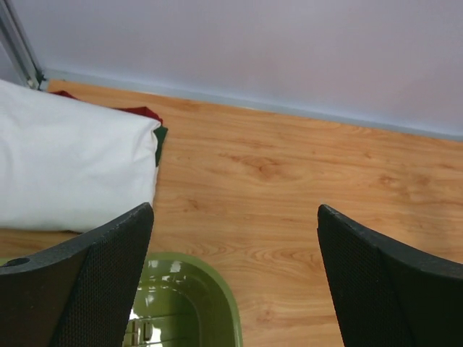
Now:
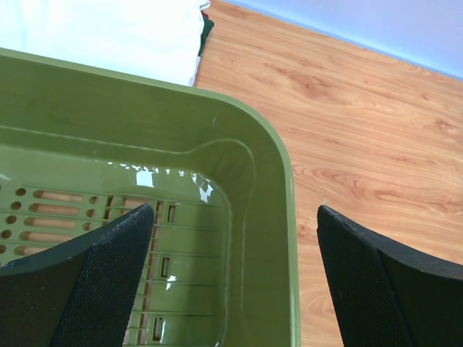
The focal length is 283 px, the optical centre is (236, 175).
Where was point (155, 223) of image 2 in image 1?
[133, 343]
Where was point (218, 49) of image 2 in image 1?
[174, 148]
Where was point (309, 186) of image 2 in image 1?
[270, 270]
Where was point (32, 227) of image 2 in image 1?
out of view
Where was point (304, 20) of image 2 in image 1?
[252, 101]
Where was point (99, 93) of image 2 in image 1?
hidden
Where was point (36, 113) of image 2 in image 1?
hidden
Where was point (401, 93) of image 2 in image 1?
[346, 156]
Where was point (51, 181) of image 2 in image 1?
hidden
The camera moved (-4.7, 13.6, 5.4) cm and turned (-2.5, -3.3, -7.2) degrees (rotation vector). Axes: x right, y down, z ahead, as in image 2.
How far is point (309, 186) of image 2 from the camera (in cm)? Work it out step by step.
In image 1: (270, 270)
Lens distortion: small
With the camera's turn undone = (270, 270) rotated by (2.5, 3.3, 7.2) degrees = (275, 262)
Parallax in y = 262 - 186 = 76 px
Pixels from centre = 262 - 175 = 87 px
Depth = (focal length × move down - pixels from centre × move ahead) / parallax = (283 × 13.6 - 87 × 5.4) / 76 = (3848.8 - 469.8) / 76 = 3379 / 76 = 44.5 cm
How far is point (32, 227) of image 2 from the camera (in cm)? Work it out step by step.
In image 1: out of view, so can't triangulate
Estimated depth ≈ 31.1 cm
